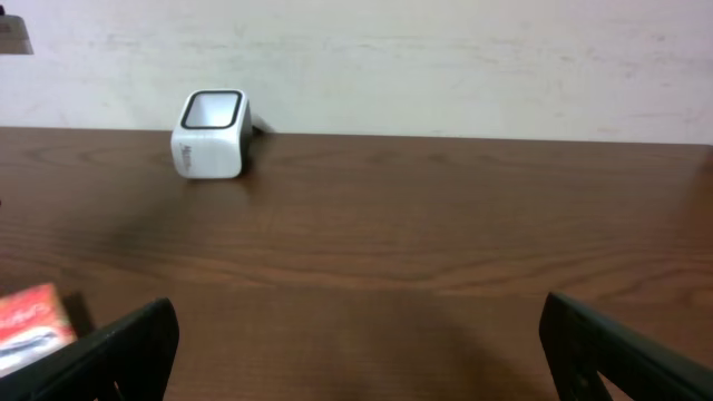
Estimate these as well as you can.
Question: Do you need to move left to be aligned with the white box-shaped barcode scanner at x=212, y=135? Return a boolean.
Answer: true

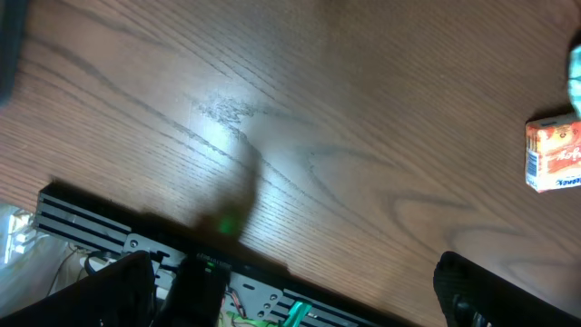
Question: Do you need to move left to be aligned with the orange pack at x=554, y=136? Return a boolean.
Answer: false

